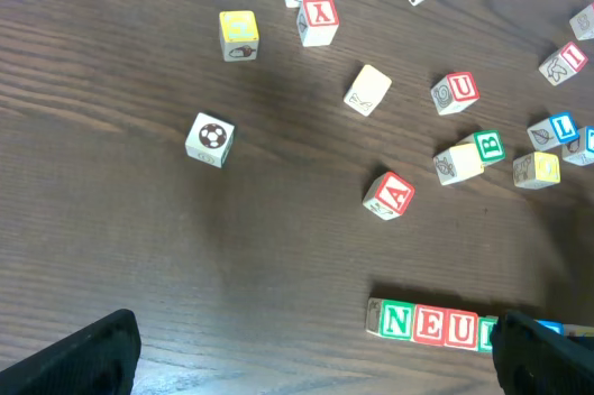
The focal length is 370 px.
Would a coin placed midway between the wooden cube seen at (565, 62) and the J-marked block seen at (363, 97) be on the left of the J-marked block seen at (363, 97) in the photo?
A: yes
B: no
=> B: no
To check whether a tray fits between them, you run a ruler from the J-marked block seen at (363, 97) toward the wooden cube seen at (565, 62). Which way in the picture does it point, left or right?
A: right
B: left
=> A: right
